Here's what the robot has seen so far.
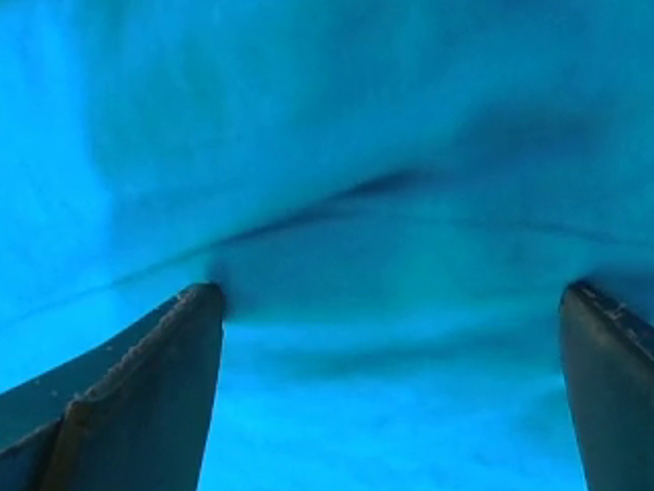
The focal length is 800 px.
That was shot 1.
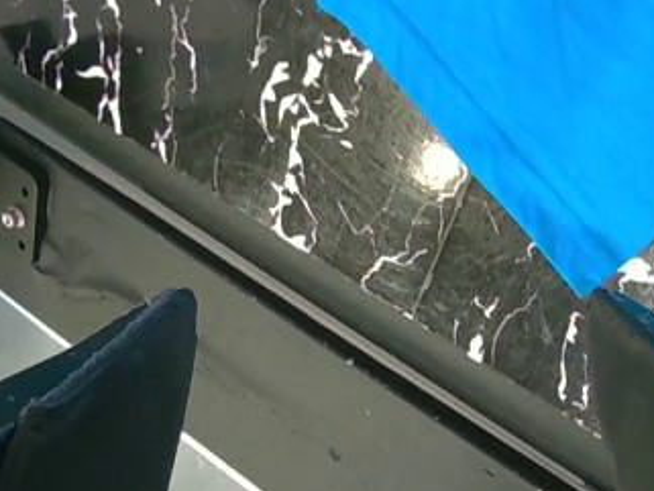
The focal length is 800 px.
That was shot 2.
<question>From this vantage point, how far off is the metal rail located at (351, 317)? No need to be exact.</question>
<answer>I'd say 0.39 metres.</answer>
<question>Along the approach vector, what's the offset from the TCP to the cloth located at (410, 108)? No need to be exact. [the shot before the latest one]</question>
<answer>0.02 metres in the pointing direction.</answer>
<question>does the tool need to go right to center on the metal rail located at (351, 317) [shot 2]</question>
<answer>no</answer>
